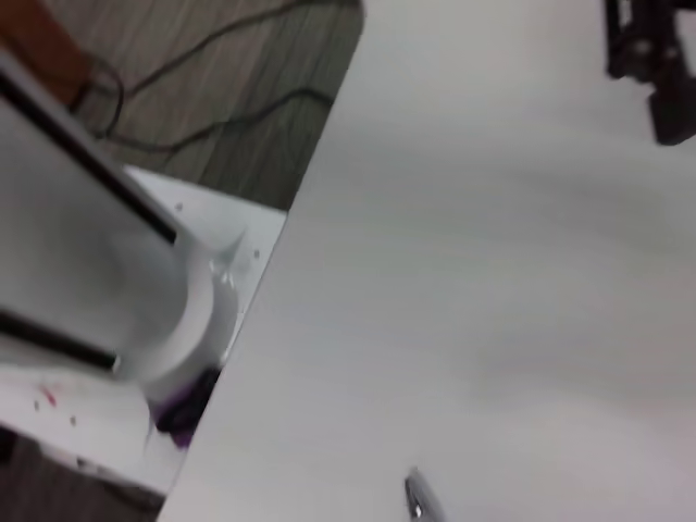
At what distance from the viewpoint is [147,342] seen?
72.6 cm

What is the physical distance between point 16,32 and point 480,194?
3.943 feet

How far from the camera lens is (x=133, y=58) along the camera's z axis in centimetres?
137.9

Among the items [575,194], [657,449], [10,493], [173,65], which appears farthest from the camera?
[173,65]

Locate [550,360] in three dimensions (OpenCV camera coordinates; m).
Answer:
(0.088, 0.044, 0.299)

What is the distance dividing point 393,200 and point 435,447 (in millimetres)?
123

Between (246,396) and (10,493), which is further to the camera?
(10,493)

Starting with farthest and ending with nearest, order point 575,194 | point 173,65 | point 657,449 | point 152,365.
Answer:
point 173,65
point 152,365
point 575,194
point 657,449

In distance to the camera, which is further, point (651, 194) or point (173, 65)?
point (173, 65)

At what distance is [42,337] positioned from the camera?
1.930 feet

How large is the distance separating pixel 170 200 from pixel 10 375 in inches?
12.06

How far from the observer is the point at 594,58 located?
13.72 inches

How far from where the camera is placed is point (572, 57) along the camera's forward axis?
35.0 centimetres

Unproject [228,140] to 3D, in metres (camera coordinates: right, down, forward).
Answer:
(-0.242, -0.235, 1.269)

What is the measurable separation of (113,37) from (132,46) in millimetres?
51

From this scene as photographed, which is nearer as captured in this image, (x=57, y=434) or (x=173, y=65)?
(x=57, y=434)

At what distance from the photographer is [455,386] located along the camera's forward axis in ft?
0.986

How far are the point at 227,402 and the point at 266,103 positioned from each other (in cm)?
104.8

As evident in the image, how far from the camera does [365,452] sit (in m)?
0.296

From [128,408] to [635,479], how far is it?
689mm

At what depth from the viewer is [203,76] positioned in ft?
4.372

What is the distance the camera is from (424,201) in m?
0.334

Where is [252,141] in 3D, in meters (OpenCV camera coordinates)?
(-0.195, -0.231, 1.260)
